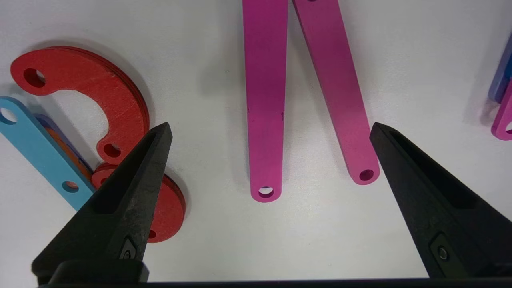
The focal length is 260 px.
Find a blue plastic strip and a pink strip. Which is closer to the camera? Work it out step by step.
Blue plastic strip: at (27, 135), depth ≈ 13.7 cm
Pink strip: at (319, 12), depth ≈ 11.6 cm
Comparison: 11.6 < 13.7
Answer: pink strip
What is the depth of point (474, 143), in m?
0.16
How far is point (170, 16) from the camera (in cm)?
12.1
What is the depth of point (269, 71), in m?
0.13
